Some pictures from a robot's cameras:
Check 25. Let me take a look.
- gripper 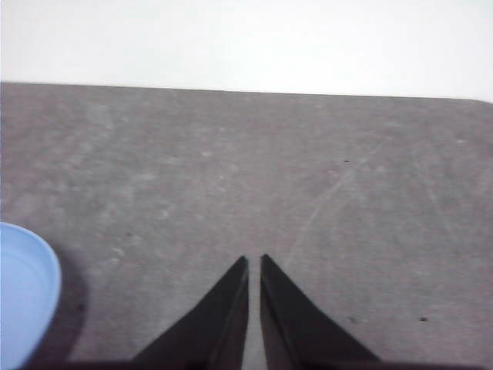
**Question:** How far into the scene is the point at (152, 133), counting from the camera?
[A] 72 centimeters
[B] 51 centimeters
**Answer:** [B]

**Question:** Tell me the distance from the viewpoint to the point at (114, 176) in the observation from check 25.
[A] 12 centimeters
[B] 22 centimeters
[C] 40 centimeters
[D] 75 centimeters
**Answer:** [C]

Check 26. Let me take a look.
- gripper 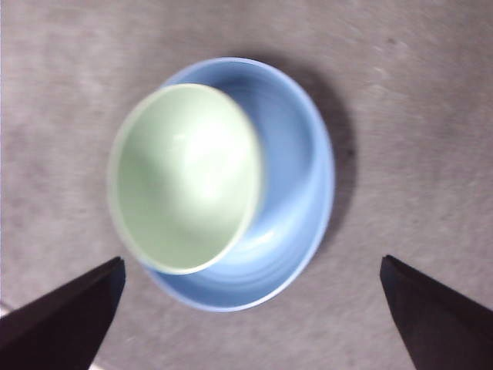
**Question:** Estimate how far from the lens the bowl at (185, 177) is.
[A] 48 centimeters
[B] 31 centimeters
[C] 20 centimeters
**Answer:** [B]

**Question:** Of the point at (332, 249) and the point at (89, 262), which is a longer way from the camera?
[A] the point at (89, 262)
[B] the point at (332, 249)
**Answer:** [A]

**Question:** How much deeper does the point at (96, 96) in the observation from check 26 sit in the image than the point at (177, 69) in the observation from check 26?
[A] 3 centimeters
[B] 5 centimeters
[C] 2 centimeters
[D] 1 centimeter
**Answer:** [B]

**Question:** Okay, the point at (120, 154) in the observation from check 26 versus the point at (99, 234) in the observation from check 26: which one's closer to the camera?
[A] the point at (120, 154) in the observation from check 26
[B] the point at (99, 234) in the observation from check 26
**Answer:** [A]

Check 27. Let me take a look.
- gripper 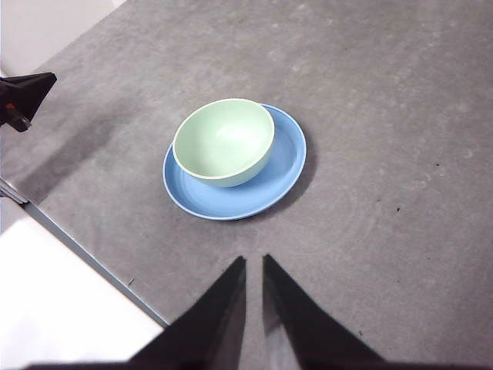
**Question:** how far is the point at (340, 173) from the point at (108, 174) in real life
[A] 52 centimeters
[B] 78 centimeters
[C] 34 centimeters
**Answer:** [C]

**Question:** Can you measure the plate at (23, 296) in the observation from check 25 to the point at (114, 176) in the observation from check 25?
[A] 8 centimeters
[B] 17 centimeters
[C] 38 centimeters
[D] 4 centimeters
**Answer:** [B]

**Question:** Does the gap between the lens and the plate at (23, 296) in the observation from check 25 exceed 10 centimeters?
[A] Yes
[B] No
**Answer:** [A]

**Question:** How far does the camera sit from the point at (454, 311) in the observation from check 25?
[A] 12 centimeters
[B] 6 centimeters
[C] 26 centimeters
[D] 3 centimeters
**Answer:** [C]

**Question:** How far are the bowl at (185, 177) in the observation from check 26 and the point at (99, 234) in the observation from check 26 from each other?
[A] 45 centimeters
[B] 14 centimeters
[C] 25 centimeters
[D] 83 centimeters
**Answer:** [B]

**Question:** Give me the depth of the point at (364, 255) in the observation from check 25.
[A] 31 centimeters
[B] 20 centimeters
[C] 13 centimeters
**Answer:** [A]

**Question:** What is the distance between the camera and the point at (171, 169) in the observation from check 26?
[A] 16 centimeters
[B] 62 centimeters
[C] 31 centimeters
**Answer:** [C]

